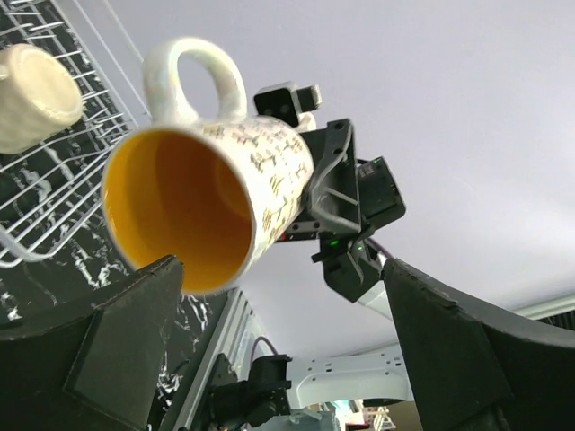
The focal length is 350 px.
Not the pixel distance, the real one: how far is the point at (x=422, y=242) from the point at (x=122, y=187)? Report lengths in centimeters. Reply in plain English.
approx 71.3 centimeters

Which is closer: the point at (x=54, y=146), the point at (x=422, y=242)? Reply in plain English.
The point at (x=54, y=146), by the look of it.

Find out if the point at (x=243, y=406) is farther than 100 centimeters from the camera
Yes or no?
no

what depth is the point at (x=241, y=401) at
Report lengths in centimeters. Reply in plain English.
About 54.6 centimeters from the camera.

